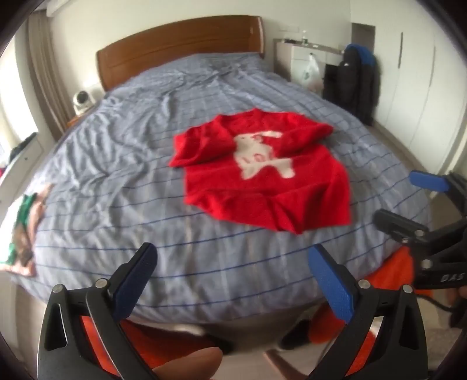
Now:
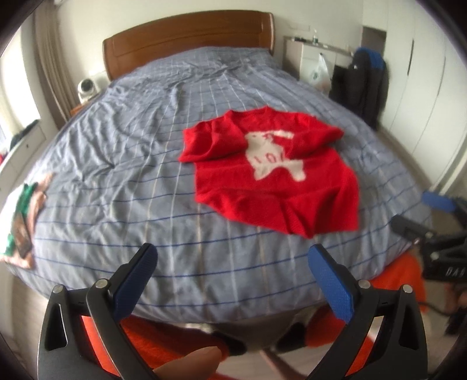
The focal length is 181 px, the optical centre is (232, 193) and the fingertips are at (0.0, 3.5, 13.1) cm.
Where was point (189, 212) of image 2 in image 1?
[179, 214]
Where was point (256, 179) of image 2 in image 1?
[244, 179]
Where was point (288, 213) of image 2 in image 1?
[275, 210]
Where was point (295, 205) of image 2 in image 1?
[282, 202]
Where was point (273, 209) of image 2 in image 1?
[260, 207]
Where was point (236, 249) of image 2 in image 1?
[225, 248]
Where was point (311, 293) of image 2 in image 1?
[305, 290]
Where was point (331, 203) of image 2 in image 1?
[320, 198]
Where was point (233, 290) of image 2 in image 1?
[223, 289]
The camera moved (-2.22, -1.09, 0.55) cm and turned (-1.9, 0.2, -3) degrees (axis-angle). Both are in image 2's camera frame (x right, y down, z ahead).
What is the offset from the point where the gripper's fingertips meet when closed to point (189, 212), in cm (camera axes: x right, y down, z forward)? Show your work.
Match in image 1: (179, 214)
Lens distortion: too large to triangulate
Depth ≈ 31.1 cm
Right of the camera = (x - centre x) * depth / focal length = (189 - 232) * 31.1 / 181 = -7.4 cm
Down from the camera = (y - centre y) * depth / focal length = (212 - 193) * 31.1 / 181 = 3.3 cm
From the fingertips = (right, down, depth) - fingertips = (-7.4, 3.3, 31.1) - (0.0, 3.5, 13.1) = (-7.4, -0.2, 18.0) cm
Between the fingers? no
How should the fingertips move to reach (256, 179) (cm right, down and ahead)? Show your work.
Match in image 1: (244, 179)
Lens distortion: small
Without the rotation = (244, 179) rotated by (1.9, -0.2, 3) degrees = (244, 174)
Disparity in x = 244 - 256 = -12 px
Pixels from centre = 244 - 232 = 12 px
Depth = (focal length * move right - pixels from centre * move ahead) / disparity = (181 * (-2.22) - 12 * 0.55) / (-12) = (-401.82 - 6.6) / (-12) = -408.42 / (-12) = 34.0 cm
Right of the camera = (x - centre x) * depth / focal length = (256 - 232) * 34.0 / 181 = 4.5 cm
Down from the camera = (y - centre y) * depth / focal length = (179 - 193) * 34.0 / 181 = -2.6 cm
From the fingertips = (right, down, depth) - fingertips = (4.5, -2.6, 34.0) - (0.0, 3.5, 13.1) = (4.5, -6.1, 20.9) cm
Between the fingers? no
